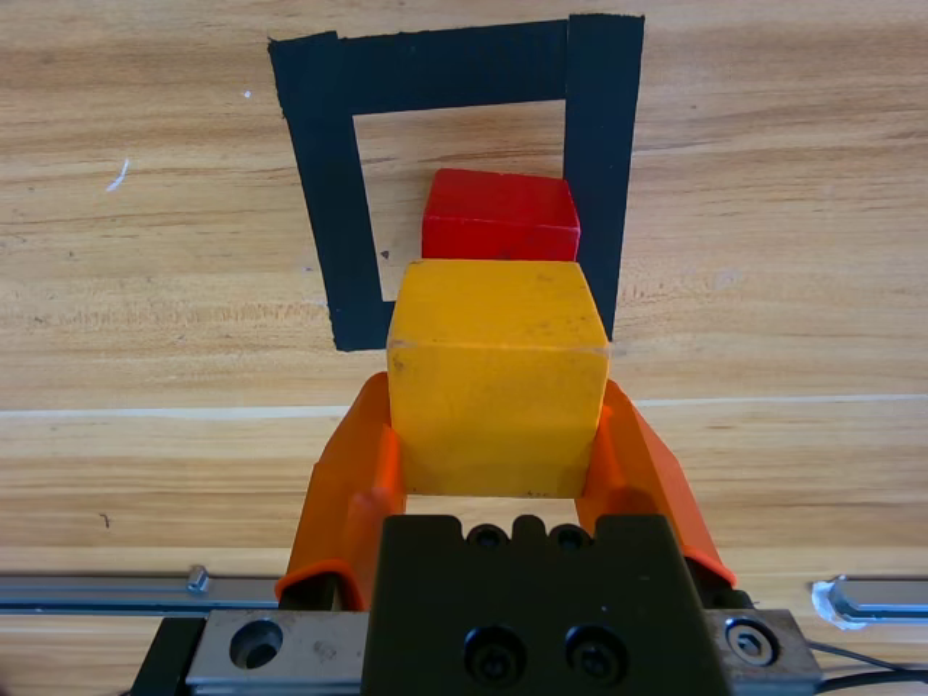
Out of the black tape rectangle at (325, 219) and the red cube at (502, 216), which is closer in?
red cube
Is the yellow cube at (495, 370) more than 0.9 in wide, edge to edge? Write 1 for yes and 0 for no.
1
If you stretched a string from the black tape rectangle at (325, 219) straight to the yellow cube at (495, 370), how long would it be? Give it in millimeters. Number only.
103
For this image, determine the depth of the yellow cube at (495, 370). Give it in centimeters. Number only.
11.1
